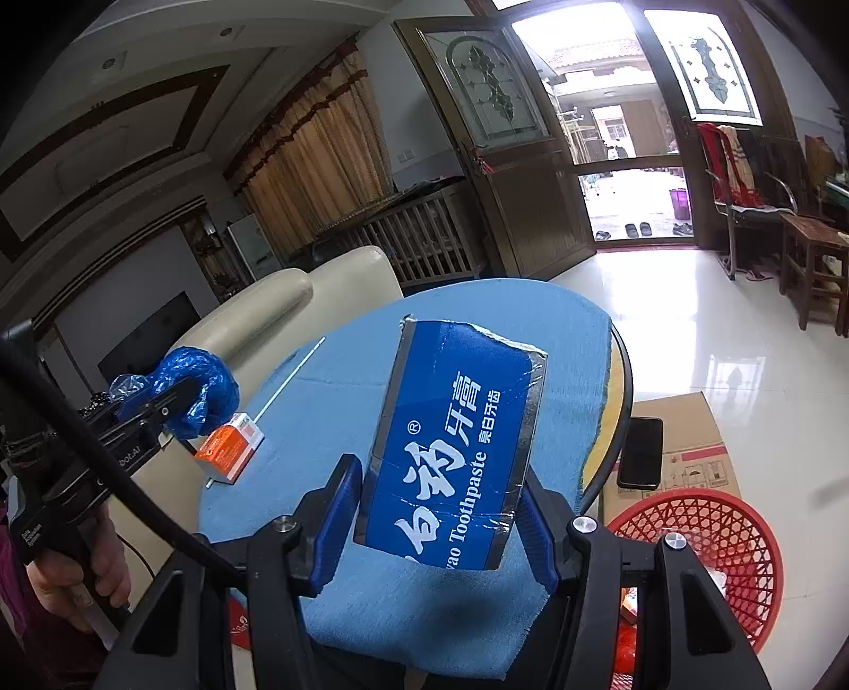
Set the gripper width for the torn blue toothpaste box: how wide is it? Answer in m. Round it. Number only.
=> 0.05
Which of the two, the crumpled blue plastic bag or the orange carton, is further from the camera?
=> orange carton
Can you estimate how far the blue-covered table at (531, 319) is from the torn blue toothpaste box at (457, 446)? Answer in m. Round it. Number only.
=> 0.52
